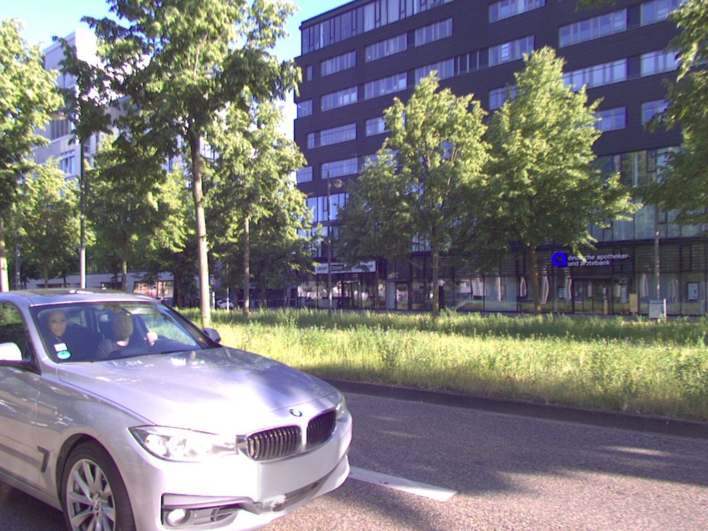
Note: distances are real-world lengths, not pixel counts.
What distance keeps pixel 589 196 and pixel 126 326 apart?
27.0 m

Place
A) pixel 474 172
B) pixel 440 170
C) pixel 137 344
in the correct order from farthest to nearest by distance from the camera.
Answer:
pixel 474 172 → pixel 440 170 → pixel 137 344

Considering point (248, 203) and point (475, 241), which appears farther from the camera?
point (475, 241)

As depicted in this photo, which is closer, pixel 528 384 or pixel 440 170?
pixel 528 384

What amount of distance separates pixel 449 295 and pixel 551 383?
4460 cm

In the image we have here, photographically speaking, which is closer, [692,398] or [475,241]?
[692,398]

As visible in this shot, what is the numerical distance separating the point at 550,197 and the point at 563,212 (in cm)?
98

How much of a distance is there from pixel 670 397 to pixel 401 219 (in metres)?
17.5

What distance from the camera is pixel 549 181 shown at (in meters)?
28.6

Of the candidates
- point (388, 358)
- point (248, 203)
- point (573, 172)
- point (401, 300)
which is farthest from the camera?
point (401, 300)

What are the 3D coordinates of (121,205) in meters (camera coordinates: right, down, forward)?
(-13.31, -3.33, 31.25)

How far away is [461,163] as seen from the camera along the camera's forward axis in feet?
71.1

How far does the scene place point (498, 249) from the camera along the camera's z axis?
1219 inches

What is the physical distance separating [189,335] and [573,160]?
29.4 meters

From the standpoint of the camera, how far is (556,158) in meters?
31.8

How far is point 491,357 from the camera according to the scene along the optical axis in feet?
26.5

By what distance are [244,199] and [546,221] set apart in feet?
48.6

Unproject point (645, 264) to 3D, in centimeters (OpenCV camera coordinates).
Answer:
(1926, -3, 4055)

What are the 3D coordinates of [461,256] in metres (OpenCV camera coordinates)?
(5.86, -0.46, 32.73)

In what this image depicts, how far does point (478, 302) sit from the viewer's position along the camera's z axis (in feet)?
154

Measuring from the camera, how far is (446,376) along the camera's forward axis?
311 inches

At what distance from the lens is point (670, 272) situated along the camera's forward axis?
130 feet

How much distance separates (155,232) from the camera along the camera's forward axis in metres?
34.3
